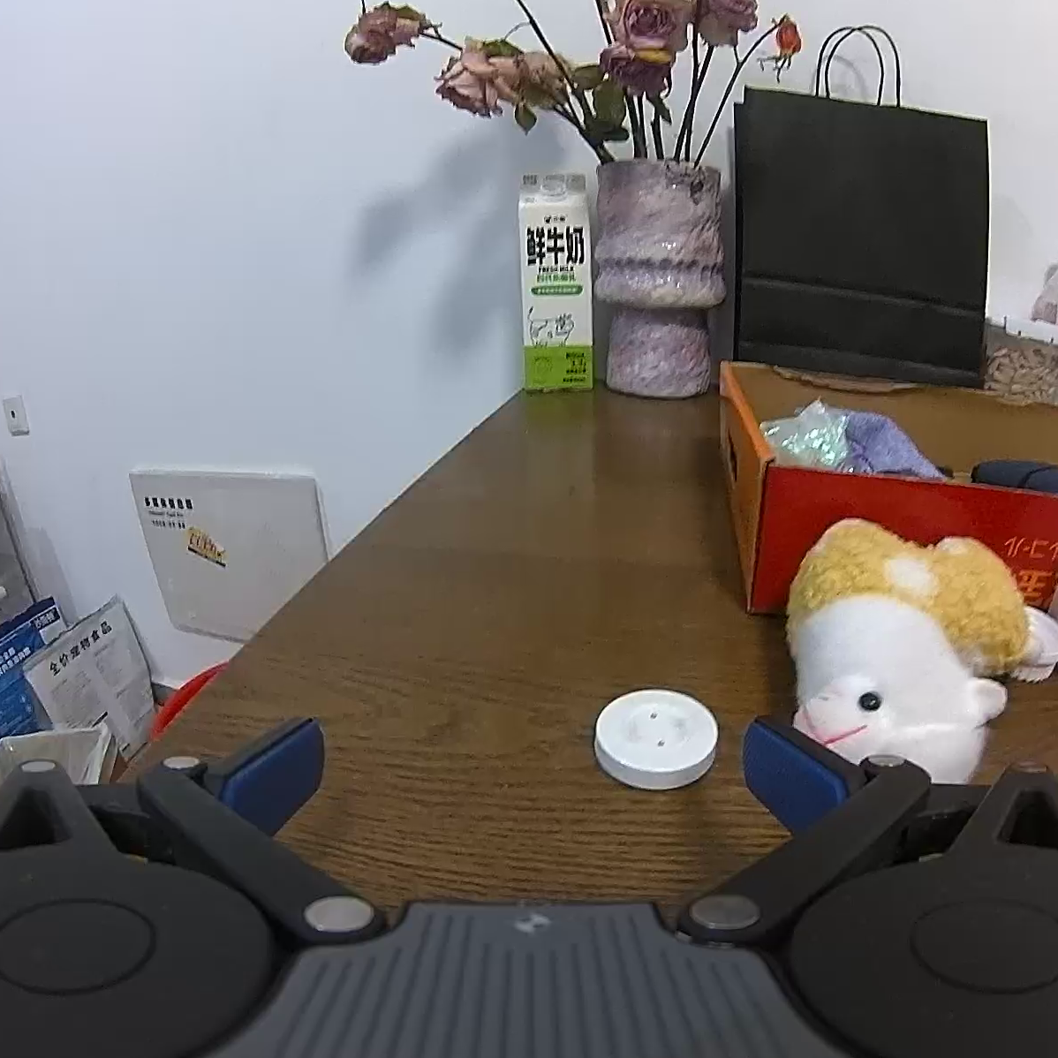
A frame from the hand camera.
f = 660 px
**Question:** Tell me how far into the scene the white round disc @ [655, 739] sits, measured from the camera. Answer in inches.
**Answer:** Around 8.2in.

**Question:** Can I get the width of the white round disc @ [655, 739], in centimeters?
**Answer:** Around 4.1cm.

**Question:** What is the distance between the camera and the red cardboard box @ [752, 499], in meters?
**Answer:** Around 0.280m.

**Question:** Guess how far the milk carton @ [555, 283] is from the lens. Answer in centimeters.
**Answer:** Around 63.8cm.

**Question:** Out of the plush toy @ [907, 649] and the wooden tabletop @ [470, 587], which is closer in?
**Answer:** The plush toy.

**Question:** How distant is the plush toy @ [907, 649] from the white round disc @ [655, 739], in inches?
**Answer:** Around 3.4in.

